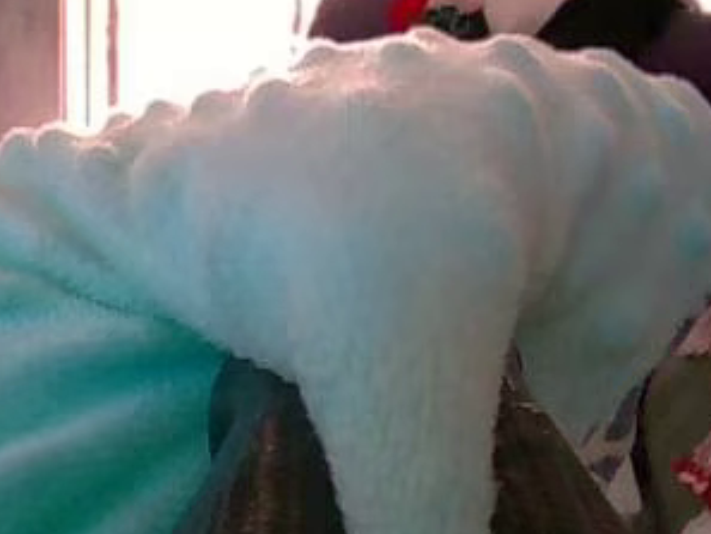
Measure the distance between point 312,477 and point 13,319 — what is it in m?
0.064

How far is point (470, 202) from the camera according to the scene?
7.7 cm

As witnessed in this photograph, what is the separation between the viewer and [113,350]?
0.351ft

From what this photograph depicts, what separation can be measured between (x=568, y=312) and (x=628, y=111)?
0.030 meters

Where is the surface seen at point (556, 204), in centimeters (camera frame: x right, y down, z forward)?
(2.3, -0.7, 11.4)

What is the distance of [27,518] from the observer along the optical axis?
9.5 cm

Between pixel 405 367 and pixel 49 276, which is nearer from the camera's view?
pixel 405 367

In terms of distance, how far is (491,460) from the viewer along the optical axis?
0.067 meters

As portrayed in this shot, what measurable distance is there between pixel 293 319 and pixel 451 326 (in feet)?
0.040

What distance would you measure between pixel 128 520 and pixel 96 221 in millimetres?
36

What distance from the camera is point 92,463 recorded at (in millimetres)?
100

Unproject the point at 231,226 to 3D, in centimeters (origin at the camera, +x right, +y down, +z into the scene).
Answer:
(-1.1, -0.4, 8.7)

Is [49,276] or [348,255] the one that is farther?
[49,276]

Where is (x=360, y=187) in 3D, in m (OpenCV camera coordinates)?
(0.000, -0.006, 0.076)

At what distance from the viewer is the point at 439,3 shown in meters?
2.236

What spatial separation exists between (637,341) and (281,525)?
8.4cm

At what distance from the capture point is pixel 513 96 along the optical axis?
0.350ft

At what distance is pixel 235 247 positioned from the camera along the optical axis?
0.282 ft

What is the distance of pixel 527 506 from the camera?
6.5 cm
